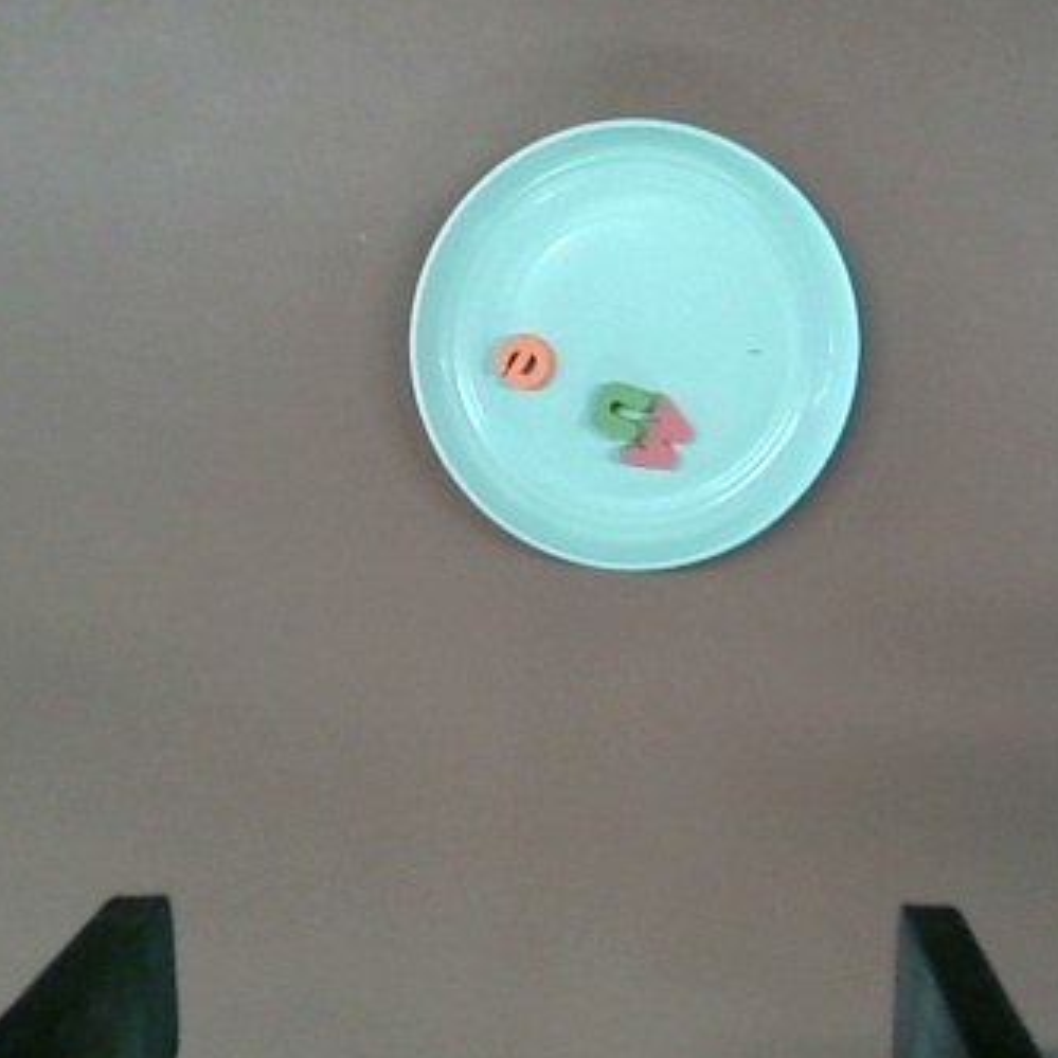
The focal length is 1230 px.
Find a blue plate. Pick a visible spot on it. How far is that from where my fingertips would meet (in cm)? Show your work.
Where the fingertips would meet: at (546, 932), depth ≈ 16.4 cm
Blue plate: at (643, 243), depth ≈ 55.5 cm
Ahead = object depth - fingertip depth = 55.5 - 16.4 = 39.1 cm
Right of the fingertips ≈ 1.8 cm
Down from the fingertips ≈ -16.9 cm
Distance = √(ahead² + right² + down²) = √(39.1² + 1.8² + (-16.9)²) = 42.6 cm
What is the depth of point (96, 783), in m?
0.614
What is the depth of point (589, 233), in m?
0.555
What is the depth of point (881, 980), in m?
0.617
